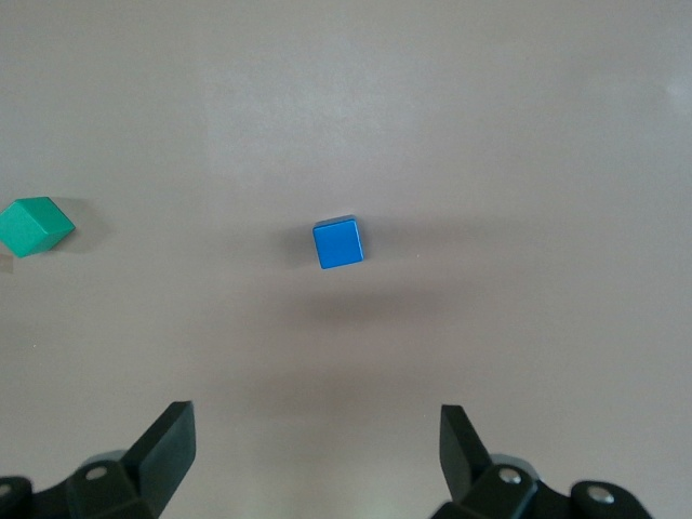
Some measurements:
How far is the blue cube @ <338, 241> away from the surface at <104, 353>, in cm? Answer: 35.5 centimetres
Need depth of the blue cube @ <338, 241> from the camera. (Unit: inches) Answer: 18.6 inches
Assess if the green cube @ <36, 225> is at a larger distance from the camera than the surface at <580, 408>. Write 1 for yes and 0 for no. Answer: 0
